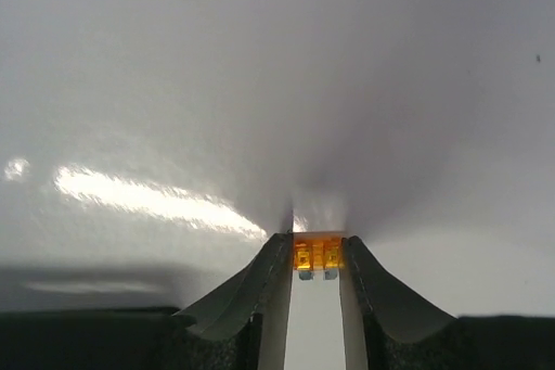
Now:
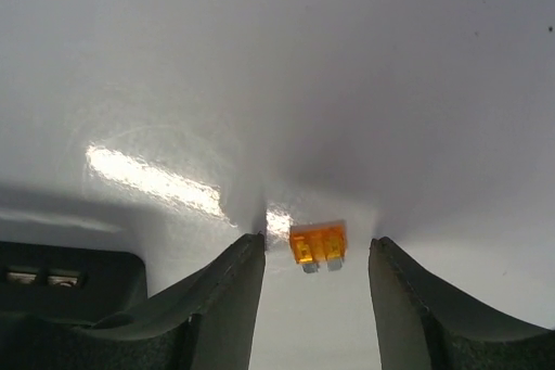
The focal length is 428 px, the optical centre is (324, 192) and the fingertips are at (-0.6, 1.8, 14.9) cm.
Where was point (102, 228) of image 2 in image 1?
[145, 289]
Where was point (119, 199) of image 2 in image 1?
[156, 259]
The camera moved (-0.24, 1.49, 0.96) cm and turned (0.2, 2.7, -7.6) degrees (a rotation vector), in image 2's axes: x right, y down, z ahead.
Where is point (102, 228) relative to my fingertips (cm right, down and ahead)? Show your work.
Match in image 1: (145, 289)
Lens distortion: small
Corrected for the turn = (145, 289) rotated by (-0.2, -2.7, 7.6) degrees = (109, 266)
Disparity in y = 266 − 228 = 38 px
Pixels from centre = 266 − 192 = 74 px
Depth = (focal length × move down − pixels from centre × move ahead) / disparity = (428 × 1.49 − 74 × 0.96) / 38 = (637.72 − 71.04) / 38 = 566.68 / 38 = 14.9 cm
Right of the camera = (x − centre x) × depth / focal length = (102 − 324) × 14.9 / 428 = -7.7 cm
Down from the camera = (y − centre y) × depth / focal length = (228 − 192) × 14.9 / 428 = 1.3 cm
From the fingertips = (right, down, depth) − fingertips = (-7.7, 1.3, 14.9) − (-0.6, 1.8, 14.9) = (-7.1, -0.5, 0.0) cm
Between the fingers? no
